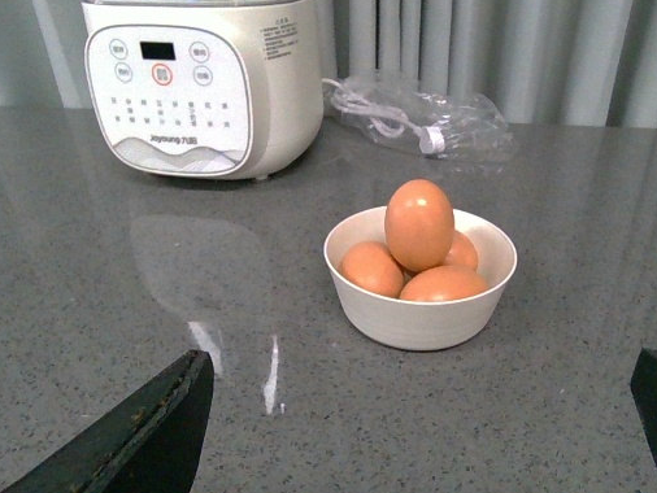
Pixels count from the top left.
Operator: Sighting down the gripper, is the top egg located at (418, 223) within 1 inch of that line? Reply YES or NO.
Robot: NO
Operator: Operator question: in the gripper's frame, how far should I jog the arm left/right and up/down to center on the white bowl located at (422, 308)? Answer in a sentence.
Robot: The sideways and vertical offset from the gripper's axis to the white bowl located at (422, 308) is 0.7 inches right and 3.7 inches down.
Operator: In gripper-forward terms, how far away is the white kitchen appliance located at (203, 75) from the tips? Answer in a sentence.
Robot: The white kitchen appliance located at (203, 75) is 14.7 inches ahead.
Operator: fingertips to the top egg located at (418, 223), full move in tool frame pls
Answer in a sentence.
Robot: The hand-frame displacement from the fingertips to the top egg located at (418, 223) is 0.7 inches right, 2.7 inches down and 7.6 inches forward.
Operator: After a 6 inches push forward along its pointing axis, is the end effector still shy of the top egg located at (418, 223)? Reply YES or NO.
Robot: YES
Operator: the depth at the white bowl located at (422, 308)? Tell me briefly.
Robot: About 10.8 inches.
